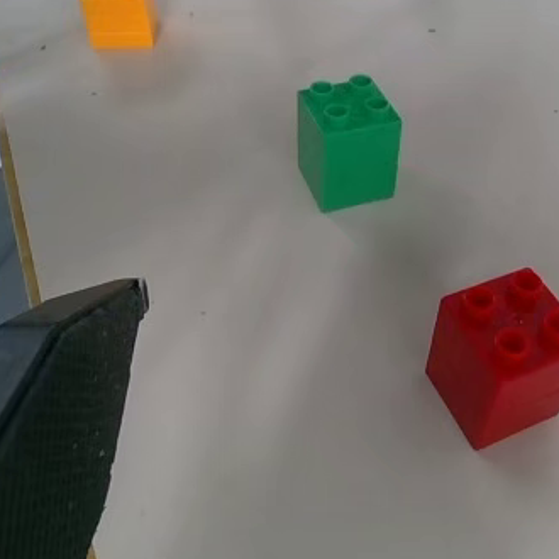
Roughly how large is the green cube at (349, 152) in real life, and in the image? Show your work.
True size ≈ 4.9 cm
Opposite edges: (349, 80), (349, 205)
Apparent size = 205 − 80 = 125 px
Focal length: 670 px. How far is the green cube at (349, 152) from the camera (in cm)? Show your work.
Distance = focal length × true size / apparent size = 670 × 4.9 / 125 = 26.3 cm
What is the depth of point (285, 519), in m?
0.181
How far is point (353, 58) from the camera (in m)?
0.342
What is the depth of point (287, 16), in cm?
37.1
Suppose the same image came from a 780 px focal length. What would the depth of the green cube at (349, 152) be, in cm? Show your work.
Distance = focal length × true size / apparent size = 780 × 4.9 / 125 = 30.6 cm
